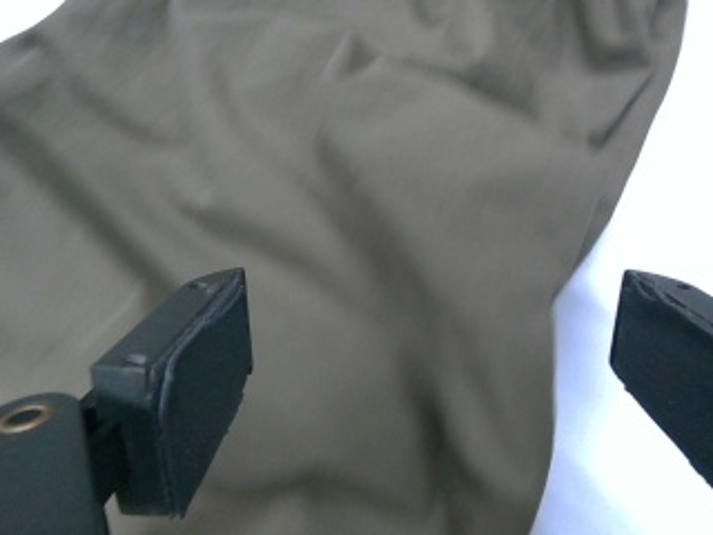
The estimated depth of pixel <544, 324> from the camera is 159 millimetres.
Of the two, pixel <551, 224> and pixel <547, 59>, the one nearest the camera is pixel <551, 224>.
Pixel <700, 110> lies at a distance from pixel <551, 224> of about 84 millimetres.
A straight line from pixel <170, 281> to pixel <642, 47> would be 217 millimetres long.
